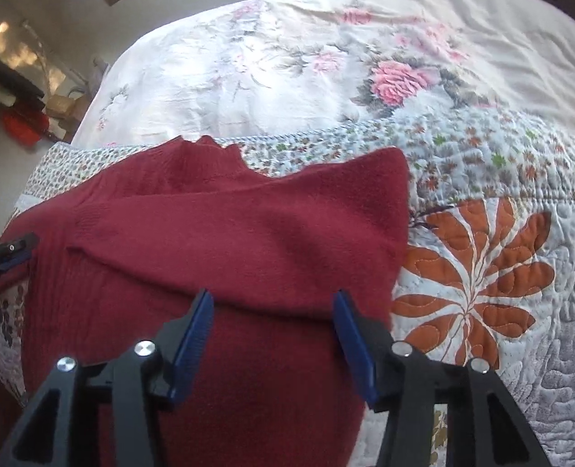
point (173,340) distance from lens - 82 mm
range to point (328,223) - 205 mm
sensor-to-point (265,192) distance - 280 mm
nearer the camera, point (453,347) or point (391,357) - Point (391,357)
